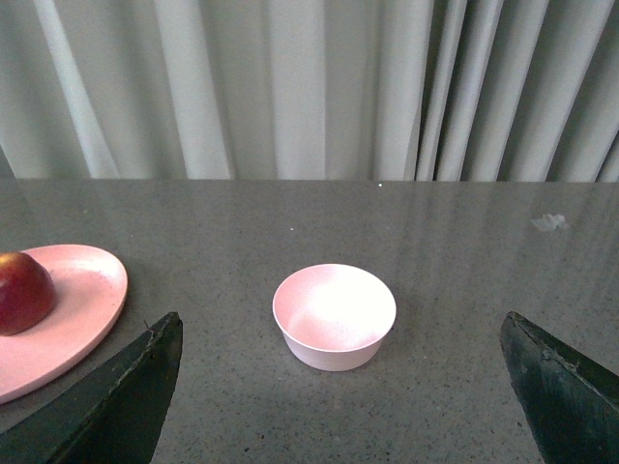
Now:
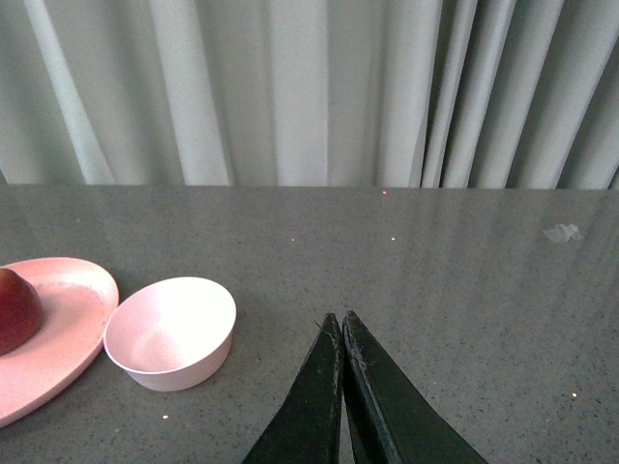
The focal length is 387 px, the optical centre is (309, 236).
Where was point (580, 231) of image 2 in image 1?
[567, 220]
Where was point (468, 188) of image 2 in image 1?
[461, 180]
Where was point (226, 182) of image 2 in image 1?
[228, 176]
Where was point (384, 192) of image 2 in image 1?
[380, 185]
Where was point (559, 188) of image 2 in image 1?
[548, 180]
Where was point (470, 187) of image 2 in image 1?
[462, 179]
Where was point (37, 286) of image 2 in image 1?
[49, 271]
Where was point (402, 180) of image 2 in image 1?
[397, 173]
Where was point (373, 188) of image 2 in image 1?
[370, 181]
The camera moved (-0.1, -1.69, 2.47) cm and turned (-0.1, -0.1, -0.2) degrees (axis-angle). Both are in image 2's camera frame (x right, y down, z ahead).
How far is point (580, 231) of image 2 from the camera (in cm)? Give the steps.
Same point in image 1: (567, 220)
Lens distortion: small
With the camera's turn undone = (567, 220) rotated by (0.1, 0.1, 0.2) degrees = (568, 220)
Shift in x = 568 - 580 = -12 px
Pixels from centre = 568 - 309 = 259 px
Depth = (focal length × move right - pixels from centre × move ahead) / shift = (387 × (-0.1) - 259 × 2.47) / (-12) = (-38.7 - 639.73) / (-12) = -678.43 / (-12) = 56.5 cm
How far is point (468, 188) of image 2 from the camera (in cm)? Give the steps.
Same point in image 1: (461, 180)
Lens distortion: small
With the camera's turn undone = (461, 180) rotated by (0.1, 0.1, 0.2) degrees = (462, 180)
Shift in y = 180 - 188 = -8 px, too small to triangulate
Estimated depth ≈ 70.2 cm
